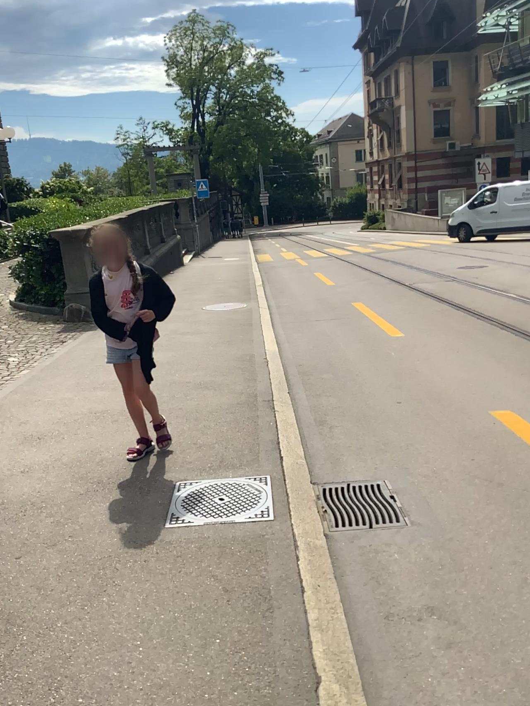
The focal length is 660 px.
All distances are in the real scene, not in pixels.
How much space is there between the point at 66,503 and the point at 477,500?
2.08m

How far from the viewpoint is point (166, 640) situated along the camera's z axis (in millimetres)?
2272

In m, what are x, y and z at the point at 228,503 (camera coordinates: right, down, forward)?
(-0.18, 0.75, 3.30)

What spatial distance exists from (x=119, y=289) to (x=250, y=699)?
2.36 metres

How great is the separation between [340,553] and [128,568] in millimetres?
902

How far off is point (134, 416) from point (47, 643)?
1.73 metres

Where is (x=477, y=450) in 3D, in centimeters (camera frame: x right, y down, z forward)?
(127, 58, 396)

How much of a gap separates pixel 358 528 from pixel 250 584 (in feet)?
2.39

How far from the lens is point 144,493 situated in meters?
3.44

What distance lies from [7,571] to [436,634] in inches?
68.5

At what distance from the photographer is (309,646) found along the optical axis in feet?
7.27

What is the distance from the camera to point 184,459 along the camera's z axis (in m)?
4.01

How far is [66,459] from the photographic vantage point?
13.2ft

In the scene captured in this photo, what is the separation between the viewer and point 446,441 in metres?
4.11

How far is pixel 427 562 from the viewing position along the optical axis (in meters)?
2.79

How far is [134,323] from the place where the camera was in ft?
12.4

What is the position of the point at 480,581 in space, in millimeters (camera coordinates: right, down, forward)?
(853, 905, 2631)

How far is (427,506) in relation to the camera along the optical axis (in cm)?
329
